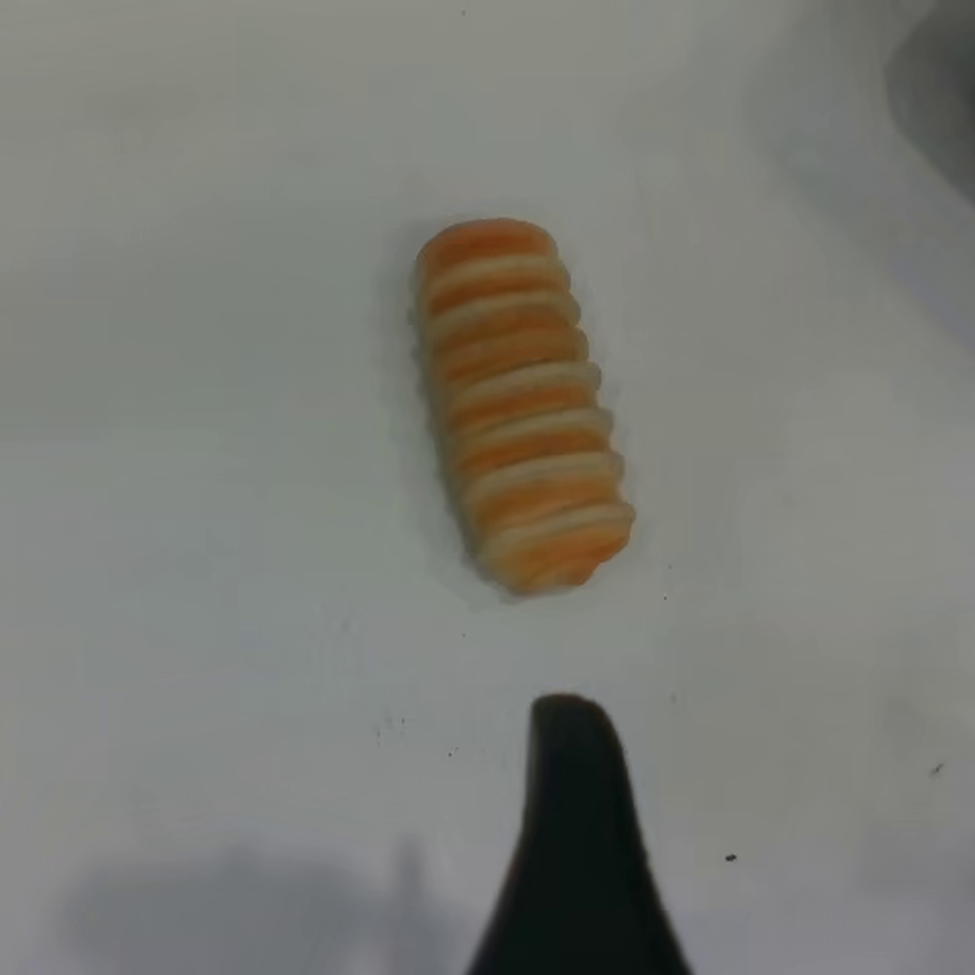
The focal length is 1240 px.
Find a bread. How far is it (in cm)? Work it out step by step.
Location: (521, 403)
Edge pixels: (475, 222), (558, 588)
Span in the image = √((558 − 475)² + (588 − 222)²) = 375 px
True span ≈ 14.7 cm
Distance from the camera = focal length × true span ÷ span in the image = 1240 × 14.7 ÷ 375 = 48.6 cm
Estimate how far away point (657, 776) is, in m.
0.458
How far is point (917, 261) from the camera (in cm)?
53.4
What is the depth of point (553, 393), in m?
0.461
